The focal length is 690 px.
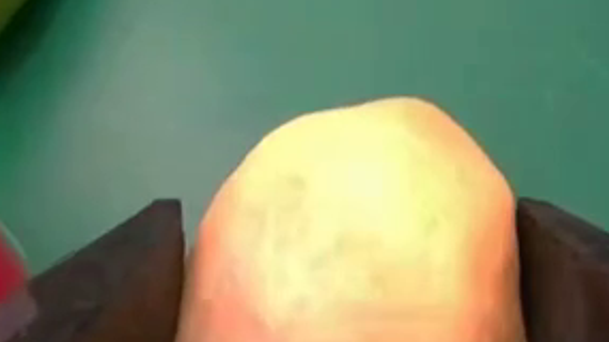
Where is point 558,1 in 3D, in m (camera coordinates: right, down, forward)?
(0.061, -0.041, 0.165)

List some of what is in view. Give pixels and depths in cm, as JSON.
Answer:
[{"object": "lemon", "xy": [349, 285], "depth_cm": 9.0}]

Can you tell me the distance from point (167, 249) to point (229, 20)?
0.082m

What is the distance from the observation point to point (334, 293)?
3.51 inches

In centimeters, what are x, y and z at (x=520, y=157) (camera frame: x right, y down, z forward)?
(4.6, -0.3, 14.9)

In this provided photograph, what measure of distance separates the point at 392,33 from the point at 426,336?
0.293 ft

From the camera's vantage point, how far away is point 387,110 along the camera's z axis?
10.9 cm

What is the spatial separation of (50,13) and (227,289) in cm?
9.9

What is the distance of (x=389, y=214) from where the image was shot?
0.093m

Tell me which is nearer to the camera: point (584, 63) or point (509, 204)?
point (509, 204)

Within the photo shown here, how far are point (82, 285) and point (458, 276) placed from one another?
4.7cm

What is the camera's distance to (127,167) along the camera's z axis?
146 millimetres

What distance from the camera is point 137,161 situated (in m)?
0.147

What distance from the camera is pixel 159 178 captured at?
14.6cm

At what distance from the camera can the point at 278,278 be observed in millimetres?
91

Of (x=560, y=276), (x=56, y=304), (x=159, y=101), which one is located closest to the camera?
(x=56, y=304)

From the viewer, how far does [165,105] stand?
0.499 ft

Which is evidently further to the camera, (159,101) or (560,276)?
(159,101)
